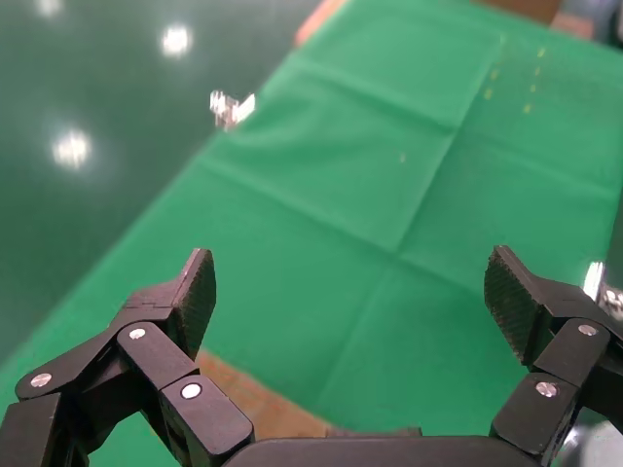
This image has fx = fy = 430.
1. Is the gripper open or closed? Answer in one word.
Open
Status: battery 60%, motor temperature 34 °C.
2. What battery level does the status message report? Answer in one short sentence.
The battery level is 60%.
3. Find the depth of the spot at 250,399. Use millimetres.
478 mm or so.
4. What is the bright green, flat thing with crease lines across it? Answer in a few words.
A creased green cloth
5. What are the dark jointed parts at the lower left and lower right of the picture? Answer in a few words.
The gripper's fingers
